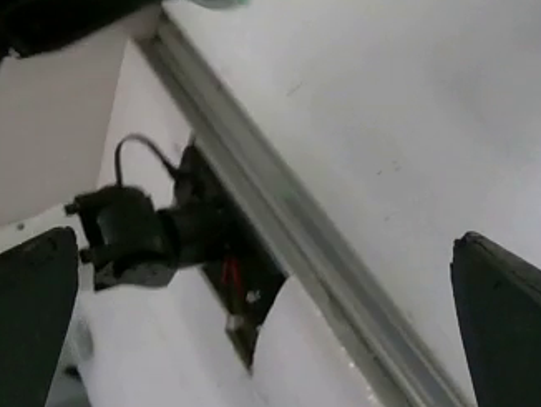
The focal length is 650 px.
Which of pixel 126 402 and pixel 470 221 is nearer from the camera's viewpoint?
pixel 470 221

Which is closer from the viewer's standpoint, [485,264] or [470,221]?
[485,264]

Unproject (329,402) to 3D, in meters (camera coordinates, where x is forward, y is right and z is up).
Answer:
(0.529, 0.047, -0.158)

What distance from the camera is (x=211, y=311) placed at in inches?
27.77

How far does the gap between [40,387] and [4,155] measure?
2.495 ft

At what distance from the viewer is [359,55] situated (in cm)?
47.0

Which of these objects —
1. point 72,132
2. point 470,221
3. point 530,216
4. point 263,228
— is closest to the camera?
point 530,216

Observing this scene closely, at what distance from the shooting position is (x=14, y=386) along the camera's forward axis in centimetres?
11.9

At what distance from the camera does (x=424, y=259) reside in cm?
44.2

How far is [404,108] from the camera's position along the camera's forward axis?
439 mm

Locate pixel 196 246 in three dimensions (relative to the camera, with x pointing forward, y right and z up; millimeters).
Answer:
(615, -69, -39)

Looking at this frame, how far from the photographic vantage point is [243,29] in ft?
1.957

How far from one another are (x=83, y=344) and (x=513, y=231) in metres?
0.840

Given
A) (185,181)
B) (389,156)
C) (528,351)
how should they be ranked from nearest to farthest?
(528,351), (389,156), (185,181)

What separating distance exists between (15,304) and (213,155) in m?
0.538

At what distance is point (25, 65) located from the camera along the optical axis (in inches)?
29.77

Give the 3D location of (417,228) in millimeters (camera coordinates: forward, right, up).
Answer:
(443, 100, -16)

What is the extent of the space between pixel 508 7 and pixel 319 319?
282 mm

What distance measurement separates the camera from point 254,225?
1.970 ft

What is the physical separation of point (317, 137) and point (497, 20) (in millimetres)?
188

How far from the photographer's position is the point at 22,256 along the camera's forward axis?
123 millimetres

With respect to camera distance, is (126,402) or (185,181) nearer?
(185,181)

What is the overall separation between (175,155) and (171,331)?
0.219 m
